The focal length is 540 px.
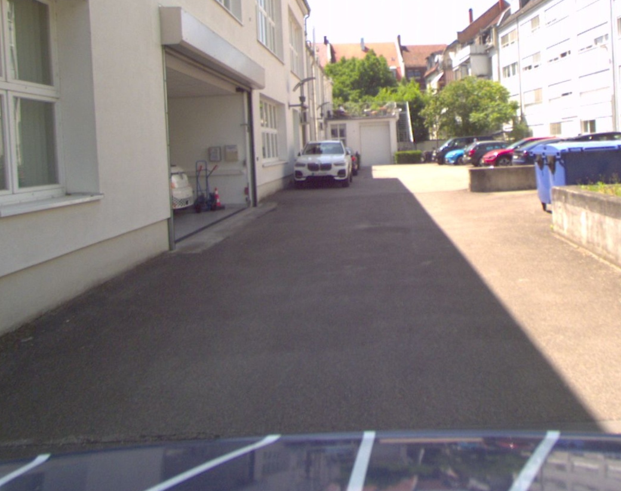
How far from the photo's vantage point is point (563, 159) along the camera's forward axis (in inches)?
303

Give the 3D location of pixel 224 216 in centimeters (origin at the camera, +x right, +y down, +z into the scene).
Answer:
(-220, -82, 1458)

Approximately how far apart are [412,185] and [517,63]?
34.6m

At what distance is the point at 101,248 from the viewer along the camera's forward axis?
6.65 metres

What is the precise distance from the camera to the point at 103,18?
6552mm

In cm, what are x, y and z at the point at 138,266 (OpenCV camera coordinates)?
(-230, 23, 780)

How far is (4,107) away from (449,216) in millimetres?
8657

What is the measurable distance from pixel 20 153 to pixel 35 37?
138 centimetres

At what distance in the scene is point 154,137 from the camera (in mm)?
8223

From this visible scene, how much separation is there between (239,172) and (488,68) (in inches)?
1869

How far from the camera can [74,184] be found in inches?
257

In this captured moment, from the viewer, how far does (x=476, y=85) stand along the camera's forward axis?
47046 mm

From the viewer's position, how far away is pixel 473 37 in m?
63.9

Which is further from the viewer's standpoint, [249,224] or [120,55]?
[249,224]

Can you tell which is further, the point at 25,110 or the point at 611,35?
the point at 611,35

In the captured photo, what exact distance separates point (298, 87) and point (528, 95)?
30455 mm

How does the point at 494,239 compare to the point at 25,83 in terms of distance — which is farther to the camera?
the point at 494,239

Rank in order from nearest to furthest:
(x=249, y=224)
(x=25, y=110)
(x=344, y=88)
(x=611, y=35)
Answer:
(x=25, y=110) → (x=249, y=224) → (x=611, y=35) → (x=344, y=88)

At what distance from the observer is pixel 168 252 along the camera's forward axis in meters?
8.83

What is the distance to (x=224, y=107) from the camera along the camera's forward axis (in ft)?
47.4

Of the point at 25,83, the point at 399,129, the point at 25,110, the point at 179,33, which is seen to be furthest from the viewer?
the point at 399,129

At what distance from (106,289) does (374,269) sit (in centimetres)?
331

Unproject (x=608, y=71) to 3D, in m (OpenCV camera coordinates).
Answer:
(19.39, -11.19, 32.39)
